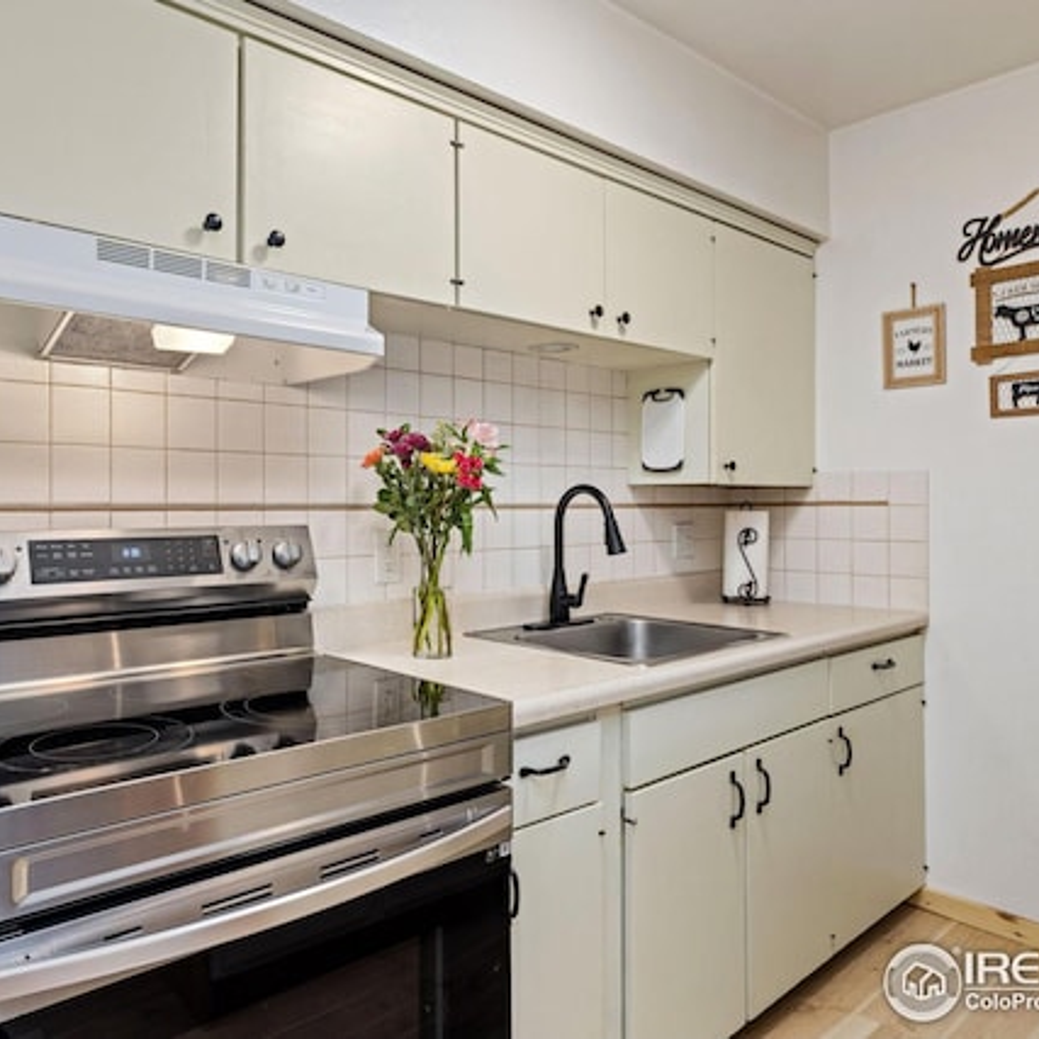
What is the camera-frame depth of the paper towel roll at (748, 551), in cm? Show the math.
Edge pixels: (747, 509), (746, 604)
Actual size across the view ≈ 30.5 cm
Size in the image = √((747 − 746)² + (604 − 509)²) = 95 px
Focal length ≈ 860 px
Depth = focal length × actual size / size in the image = 860 × 30.5 / 95 = 276.1 cm
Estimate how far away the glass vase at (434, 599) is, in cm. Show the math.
Edge pixels: (432, 540), (432, 659)
Actual size across the view ≈ 24.8 cm
Size in the image = 659 − 540 = 119 px
Depth = focal length × actual size / size in the image = 860 × 24.8 / 119 = 179.2 cm
